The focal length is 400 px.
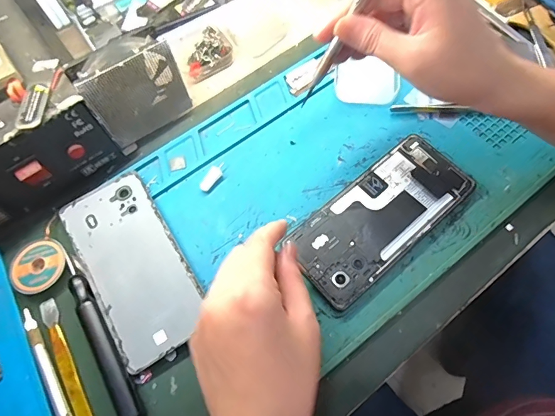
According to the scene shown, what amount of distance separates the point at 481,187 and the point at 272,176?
0.600 ft

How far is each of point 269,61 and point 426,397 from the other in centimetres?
86.2

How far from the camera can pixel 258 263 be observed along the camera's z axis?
9.38 inches

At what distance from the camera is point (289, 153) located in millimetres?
369

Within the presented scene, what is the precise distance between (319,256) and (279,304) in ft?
0.313

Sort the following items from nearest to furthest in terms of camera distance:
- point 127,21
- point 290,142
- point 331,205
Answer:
point 331,205 → point 290,142 → point 127,21

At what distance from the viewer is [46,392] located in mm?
300

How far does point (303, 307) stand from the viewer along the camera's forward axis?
0.818 feet

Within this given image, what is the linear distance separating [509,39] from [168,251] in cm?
38.7

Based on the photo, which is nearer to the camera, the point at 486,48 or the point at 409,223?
the point at 486,48

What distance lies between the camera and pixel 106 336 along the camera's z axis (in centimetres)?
30.9

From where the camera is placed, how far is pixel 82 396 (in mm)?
298

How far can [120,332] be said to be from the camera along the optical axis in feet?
1.019

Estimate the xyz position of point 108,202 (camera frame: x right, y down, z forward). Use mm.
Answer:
(-146, -5, 357)

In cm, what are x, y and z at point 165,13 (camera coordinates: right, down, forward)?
(-12.6, -22.0, 46.3)

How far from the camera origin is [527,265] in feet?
1.831

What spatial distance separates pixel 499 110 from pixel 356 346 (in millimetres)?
198

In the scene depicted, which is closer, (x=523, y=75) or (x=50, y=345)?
(x=523, y=75)

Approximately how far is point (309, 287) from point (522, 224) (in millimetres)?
184

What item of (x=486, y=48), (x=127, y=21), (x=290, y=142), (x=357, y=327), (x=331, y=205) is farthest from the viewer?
(x=127, y=21)

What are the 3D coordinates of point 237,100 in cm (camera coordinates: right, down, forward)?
(-4.0, -10.7, 40.1)

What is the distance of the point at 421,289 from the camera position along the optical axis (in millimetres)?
307

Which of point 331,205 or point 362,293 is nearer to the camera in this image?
point 362,293
